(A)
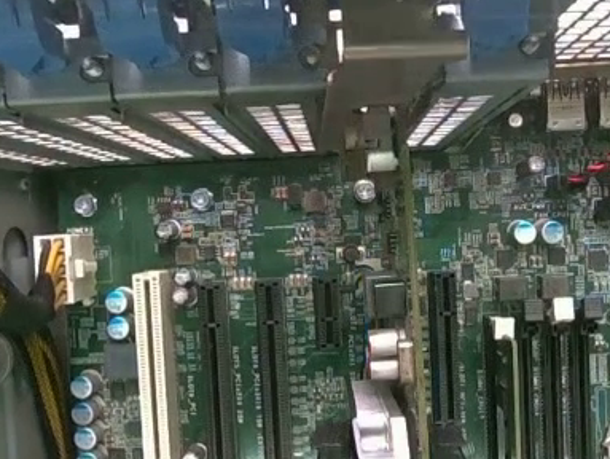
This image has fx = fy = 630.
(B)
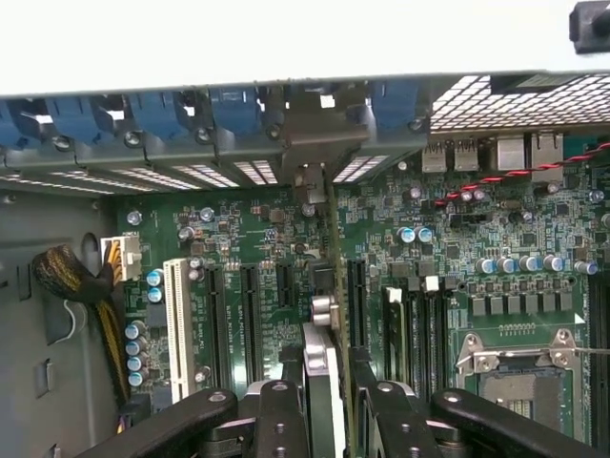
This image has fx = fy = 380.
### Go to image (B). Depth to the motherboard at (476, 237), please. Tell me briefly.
Estimated at 22 cm.

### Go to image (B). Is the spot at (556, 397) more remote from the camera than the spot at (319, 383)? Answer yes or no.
yes

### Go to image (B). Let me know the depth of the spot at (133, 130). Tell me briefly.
Close to 11 cm.

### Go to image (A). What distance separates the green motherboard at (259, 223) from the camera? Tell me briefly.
Estimated at 23 cm.

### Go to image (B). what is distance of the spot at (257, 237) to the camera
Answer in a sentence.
The spot at (257, 237) sits about 22 cm away.

